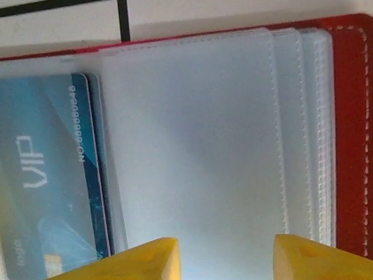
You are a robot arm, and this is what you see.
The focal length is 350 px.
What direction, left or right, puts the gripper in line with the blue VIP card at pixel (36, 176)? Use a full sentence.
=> Measured against the claw, the blue VIP card at pixel (36, 176) lies left.
